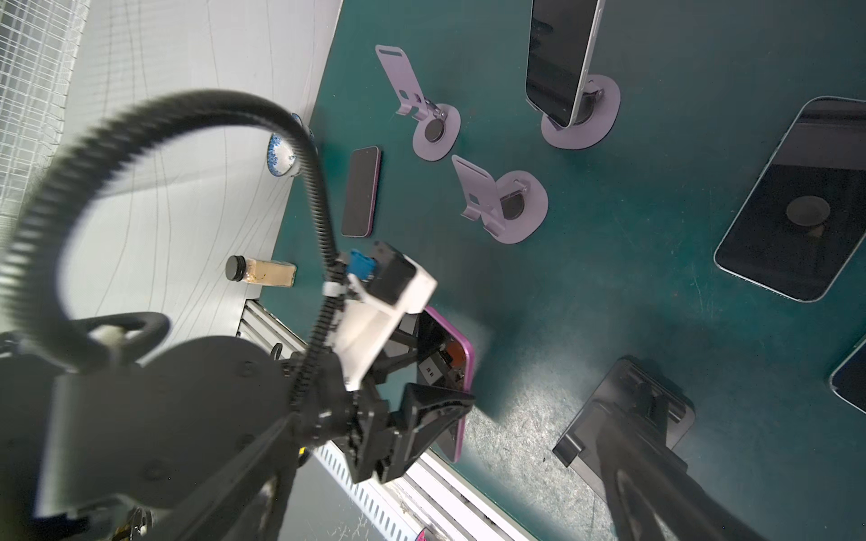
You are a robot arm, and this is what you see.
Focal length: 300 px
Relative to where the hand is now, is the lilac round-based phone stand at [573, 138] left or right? Right
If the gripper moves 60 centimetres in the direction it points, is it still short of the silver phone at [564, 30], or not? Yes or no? No
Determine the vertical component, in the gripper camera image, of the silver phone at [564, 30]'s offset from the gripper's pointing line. 13.6 centimetres up
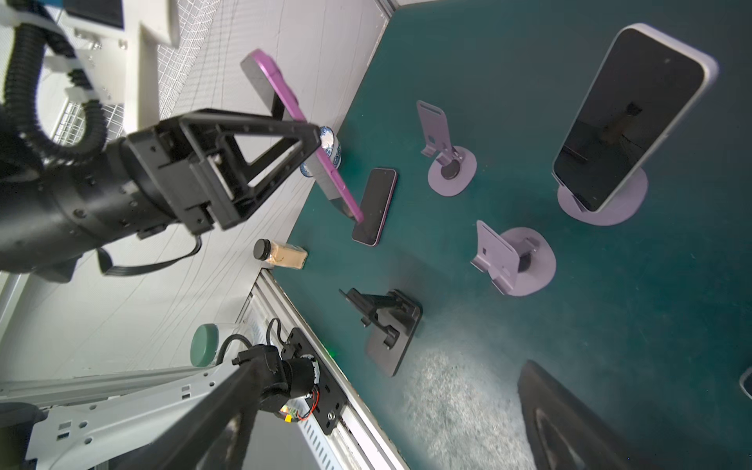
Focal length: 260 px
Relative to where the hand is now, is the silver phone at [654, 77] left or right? Right
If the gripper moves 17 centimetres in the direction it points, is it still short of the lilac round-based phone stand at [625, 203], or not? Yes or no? Yes
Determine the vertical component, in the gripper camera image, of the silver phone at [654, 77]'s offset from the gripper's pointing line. 9.4 centimetres up
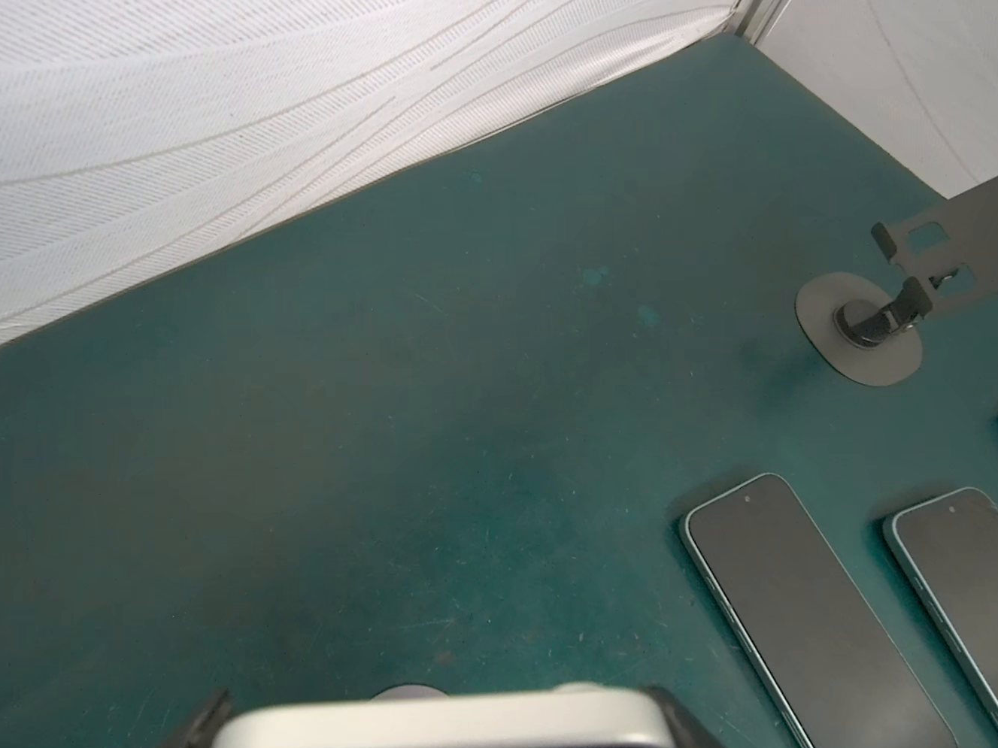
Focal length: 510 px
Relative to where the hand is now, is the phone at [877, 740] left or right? Right
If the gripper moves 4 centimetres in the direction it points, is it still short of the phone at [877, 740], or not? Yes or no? Yes
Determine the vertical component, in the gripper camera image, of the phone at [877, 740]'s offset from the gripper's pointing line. 13.8 centimetres down
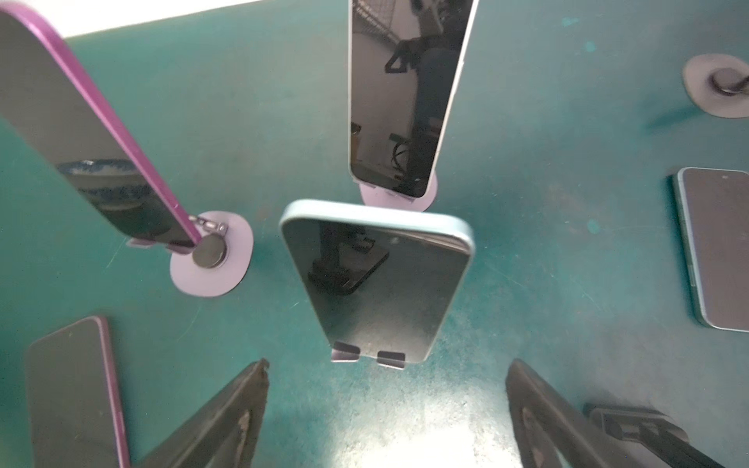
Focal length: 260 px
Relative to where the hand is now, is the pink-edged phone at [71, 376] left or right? Left
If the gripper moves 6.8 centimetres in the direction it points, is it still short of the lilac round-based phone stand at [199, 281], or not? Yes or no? Yes
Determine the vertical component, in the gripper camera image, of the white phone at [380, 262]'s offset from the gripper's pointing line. 2.8 centimetres up
